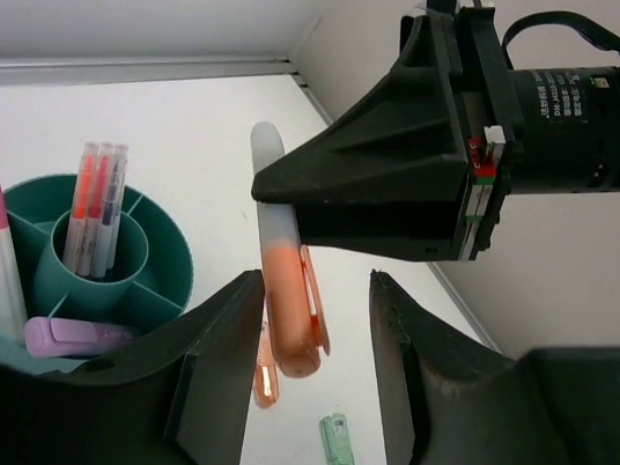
What depth would a depth sensor at the camera report for the lilac marker @ (74,337)?
Options: 451 millimeters | 288 millimeters
Answer: 288 millimeters
What's farther from the viewpoint: the pink pen @ (4,224) or the cup @ (167,259)?
Options: the pink pen | the cup
Answer: the cup
Range to the surface at (429,108)?
Options: 132 millimeters | 92 millimeters | 64 millimeters | 189 millimeters
Answer: 189 millimeters
Is the surface at (592,117) less than 270 millimeters out from the lens?
Options: Yes | No
Answer: Yes
Find the depth of the surface at (587,341).
Options: 723 millimeters | 349 millimeters
Answer: 723 millimeters
Who's farther from the camera here, the surface at (495,2) or the surface at (19,78)?
Options: the surface at (19,78) | the surface at (495,2)
Answer: the surface at (495,2)
Tell me the distance between the camera and the surface at (58,209).
Options: 646 millimeters | 375 millimeters | 218 millimeters
Answer: 375 millimeters
